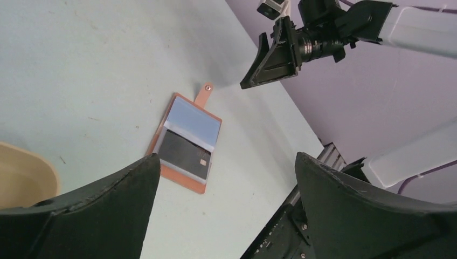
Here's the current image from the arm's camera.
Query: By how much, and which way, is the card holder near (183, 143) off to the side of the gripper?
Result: Left 7 cm
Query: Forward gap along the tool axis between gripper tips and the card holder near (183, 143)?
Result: 14 cm
